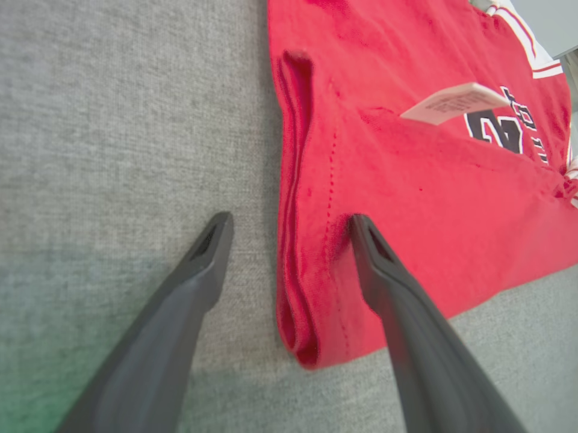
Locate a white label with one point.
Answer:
(454, 102)

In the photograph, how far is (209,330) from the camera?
84 millimetres

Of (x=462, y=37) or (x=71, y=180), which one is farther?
(x=462, y=37)

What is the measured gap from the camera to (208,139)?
0.300ft

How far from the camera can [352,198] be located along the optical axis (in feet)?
0.372

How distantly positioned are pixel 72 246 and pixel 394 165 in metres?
0.122

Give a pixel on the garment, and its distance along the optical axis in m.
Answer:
(409,180), 0.137 m

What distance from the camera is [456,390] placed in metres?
0.056

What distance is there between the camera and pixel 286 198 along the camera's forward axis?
9.9 centimetres

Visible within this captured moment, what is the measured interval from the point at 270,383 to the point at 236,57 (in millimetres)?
110

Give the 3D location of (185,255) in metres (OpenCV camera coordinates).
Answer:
(-0.029, 0.011, 0.083)

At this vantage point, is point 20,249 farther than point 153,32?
No

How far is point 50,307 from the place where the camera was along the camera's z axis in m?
0.065

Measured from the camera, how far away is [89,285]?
2.73 inches

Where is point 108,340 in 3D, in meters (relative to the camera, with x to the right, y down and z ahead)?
(-0.044, 0.030, 0.070)

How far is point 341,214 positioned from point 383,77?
75 millimetres

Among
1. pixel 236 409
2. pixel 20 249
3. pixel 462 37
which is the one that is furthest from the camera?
pixel 462 37

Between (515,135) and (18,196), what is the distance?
29.3 cm

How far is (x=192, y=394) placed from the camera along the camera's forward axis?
7.9 centimetres
